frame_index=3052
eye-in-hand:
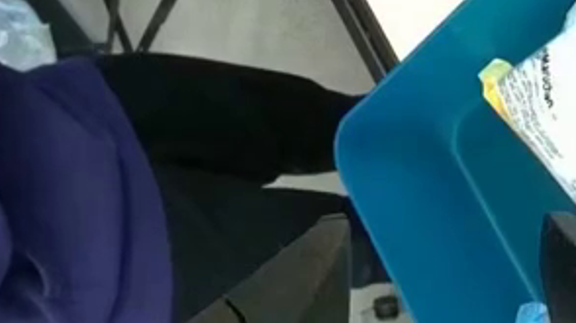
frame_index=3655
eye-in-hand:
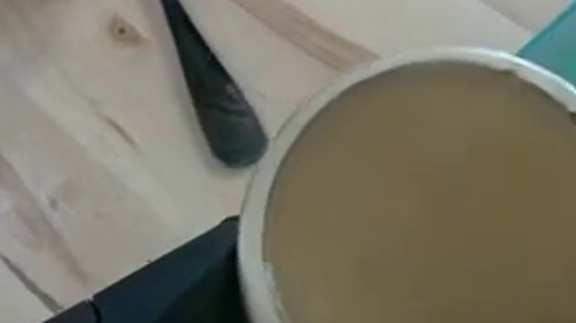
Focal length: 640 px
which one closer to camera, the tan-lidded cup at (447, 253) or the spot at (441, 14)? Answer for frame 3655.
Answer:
The tan-lidded cup at (447, 253)
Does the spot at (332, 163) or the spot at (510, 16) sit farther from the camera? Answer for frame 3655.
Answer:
The spot at (510, 16)
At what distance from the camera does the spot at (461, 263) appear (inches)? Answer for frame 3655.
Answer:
3.4 inches
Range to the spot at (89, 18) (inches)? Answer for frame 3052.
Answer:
109.6 inches
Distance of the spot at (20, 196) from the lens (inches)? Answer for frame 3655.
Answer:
9.4 inches
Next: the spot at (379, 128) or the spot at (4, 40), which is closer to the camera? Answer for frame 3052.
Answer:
The spot at (379, 128)
